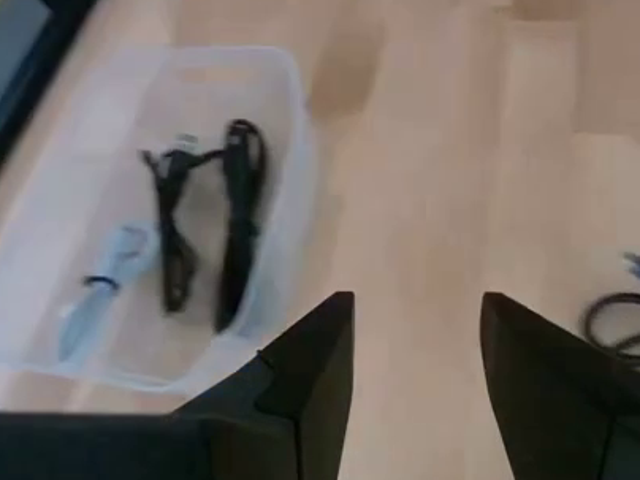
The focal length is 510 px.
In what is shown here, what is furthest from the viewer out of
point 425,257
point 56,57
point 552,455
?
point 56,57

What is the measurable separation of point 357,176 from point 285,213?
5.6cm

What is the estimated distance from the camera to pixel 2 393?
13.43 inches

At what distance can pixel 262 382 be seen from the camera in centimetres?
6.8

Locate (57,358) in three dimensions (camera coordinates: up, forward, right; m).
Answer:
(-0.076, 0.343, -0.166)

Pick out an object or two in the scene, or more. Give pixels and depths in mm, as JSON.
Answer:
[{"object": "tray", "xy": [284, 100], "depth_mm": 398}]

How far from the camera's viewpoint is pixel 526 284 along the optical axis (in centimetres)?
28.6

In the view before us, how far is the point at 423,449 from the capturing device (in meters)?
0.261

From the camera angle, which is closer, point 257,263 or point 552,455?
point 552,455

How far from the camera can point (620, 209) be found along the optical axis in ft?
0.957

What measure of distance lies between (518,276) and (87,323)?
273 millimetres

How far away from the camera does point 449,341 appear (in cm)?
28.3

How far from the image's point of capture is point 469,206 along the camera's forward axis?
318 mm

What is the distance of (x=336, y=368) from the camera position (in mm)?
86

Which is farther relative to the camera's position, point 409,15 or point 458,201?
point 409,15

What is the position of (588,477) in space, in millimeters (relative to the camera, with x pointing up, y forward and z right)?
(-30, 62, 34)

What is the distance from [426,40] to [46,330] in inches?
13.47

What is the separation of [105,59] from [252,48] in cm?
14.2
